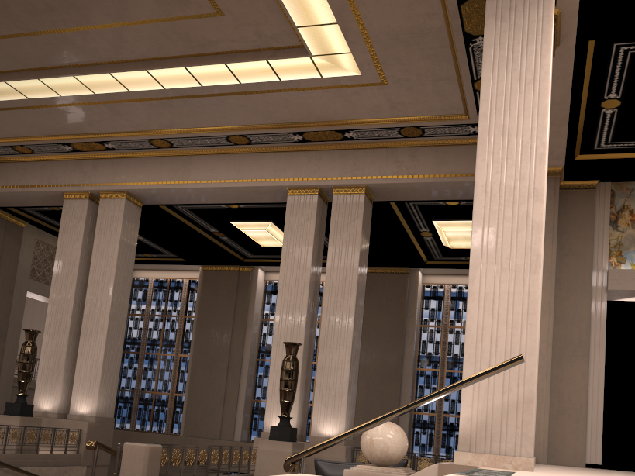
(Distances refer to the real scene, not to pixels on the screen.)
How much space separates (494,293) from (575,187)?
24.3ft

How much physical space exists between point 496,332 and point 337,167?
8601mm

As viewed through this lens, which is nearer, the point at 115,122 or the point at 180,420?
the point at 115,122

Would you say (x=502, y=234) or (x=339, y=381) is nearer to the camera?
(x=502, y=234)

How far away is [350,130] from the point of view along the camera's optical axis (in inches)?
559

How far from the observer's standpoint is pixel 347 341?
13.7 m

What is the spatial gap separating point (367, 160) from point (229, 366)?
9.88 meters

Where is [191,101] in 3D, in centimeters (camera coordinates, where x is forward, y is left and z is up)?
(1389, 245, 262)

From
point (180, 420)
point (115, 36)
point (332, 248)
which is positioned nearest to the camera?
point (115, 36)

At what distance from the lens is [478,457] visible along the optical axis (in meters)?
6.26

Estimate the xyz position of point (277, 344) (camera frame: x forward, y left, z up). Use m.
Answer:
(14.16, 0.83, -2.22)

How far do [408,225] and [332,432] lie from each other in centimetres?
616

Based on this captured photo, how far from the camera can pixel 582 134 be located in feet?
38.6

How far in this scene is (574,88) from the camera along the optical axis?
10.1 m

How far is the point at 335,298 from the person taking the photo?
1408 cm

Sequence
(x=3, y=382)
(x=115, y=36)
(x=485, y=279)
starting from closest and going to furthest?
(x=485, y=279)
(x=115, y=36)
(x=3, y=382)

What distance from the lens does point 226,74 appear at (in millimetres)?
12772

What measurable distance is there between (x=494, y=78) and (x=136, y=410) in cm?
1899

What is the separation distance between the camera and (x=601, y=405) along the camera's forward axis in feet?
39.2

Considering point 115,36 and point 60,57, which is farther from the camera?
point 60,57

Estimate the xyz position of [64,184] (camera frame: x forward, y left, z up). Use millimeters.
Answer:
(16874, 6048, 1257)

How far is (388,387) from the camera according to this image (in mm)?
19863

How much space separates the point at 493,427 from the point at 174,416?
1785 cm
